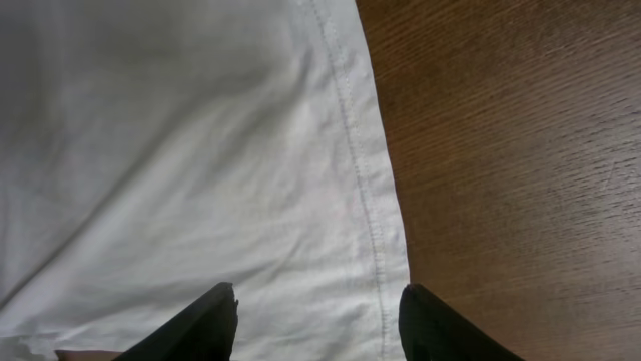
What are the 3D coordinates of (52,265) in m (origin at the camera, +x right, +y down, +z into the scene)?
(-0.262, 0.085, 0.318)

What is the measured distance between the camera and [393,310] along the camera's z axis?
21.7cm

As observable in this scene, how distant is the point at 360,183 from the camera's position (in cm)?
19.0

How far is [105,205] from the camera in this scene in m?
0.262

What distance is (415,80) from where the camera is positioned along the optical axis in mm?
160

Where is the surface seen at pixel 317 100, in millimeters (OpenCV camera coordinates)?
(0, -43, 179)

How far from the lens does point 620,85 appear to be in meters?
0.137

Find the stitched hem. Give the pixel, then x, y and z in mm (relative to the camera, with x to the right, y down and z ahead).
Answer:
[371, 221], at (32, 25, 197)

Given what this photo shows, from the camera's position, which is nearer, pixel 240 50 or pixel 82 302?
pixel 240 50

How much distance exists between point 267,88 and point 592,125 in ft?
0.525

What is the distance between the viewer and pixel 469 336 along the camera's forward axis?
0.062 meters

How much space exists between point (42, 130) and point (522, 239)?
1.127 feet

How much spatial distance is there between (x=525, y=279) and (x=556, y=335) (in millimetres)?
43

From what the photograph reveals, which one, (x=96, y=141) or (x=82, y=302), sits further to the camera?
(x=82, y=302)

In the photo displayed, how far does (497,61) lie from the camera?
14.7cm

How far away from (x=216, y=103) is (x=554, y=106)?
178 mm

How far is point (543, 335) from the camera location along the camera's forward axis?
0.192 meters

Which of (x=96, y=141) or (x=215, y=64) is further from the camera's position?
(x=96, y=141)
